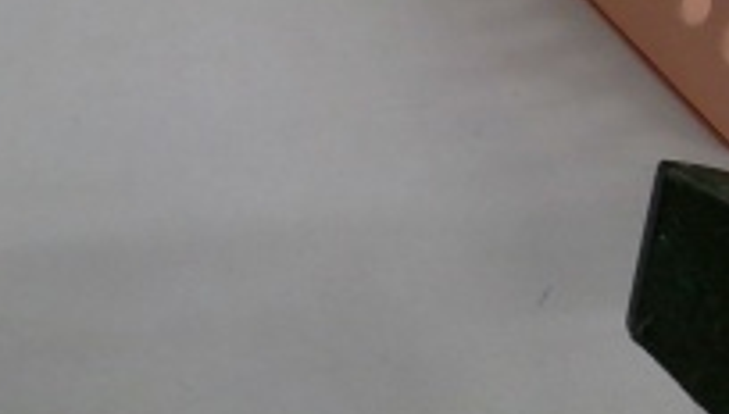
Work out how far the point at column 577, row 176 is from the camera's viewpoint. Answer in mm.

219

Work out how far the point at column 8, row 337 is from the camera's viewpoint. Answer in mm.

163

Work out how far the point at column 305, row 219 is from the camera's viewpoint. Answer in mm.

197

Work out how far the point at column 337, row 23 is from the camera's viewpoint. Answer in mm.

256

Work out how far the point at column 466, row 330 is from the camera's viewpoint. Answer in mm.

182

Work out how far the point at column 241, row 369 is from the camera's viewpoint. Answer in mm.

167

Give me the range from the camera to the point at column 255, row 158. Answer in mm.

210

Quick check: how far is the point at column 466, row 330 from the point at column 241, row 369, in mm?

51

